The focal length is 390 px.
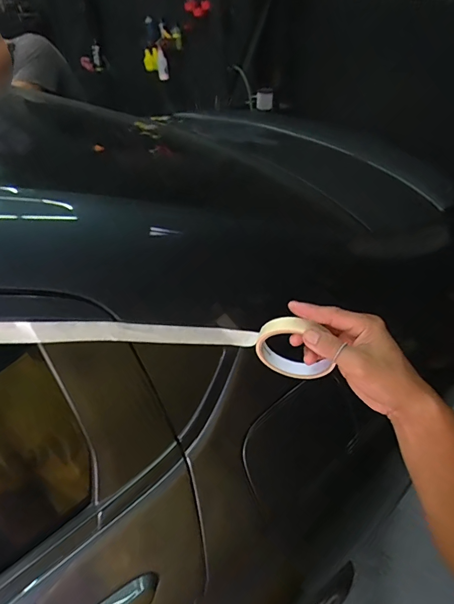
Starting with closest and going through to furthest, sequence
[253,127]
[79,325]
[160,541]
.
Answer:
[79,325], [160,541], [253,127]

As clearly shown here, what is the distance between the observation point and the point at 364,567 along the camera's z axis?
122.0 centimetres

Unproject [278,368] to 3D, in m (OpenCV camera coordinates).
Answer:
(0.063, 0.081, 0.471)

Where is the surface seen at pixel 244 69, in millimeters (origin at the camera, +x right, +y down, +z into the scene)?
(108, -1411, 2353)

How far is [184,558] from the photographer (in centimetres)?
60.0

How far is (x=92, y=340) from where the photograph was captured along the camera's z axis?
0.369 m

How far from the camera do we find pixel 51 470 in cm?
71.8

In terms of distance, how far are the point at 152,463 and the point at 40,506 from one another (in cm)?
45.7

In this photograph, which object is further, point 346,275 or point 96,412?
point 346,275

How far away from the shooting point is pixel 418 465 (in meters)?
0.389

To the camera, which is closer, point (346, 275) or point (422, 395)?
point (422, 395)

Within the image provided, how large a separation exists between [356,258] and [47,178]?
0.989m

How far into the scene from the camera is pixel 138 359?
1.314 feet

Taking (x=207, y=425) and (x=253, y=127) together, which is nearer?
(x=207, y=425)

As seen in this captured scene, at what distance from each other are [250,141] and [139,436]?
1.140 m

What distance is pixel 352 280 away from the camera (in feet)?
4.248

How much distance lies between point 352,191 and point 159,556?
0.968 meters

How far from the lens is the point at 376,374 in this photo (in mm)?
369

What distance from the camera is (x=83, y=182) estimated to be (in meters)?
1.201

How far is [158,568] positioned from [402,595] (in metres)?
0.968

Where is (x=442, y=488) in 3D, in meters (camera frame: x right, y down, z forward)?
(0.207, 0.179, 0.373)

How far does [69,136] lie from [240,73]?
1.674 metres

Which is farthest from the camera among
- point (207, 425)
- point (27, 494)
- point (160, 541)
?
point (27, 494)
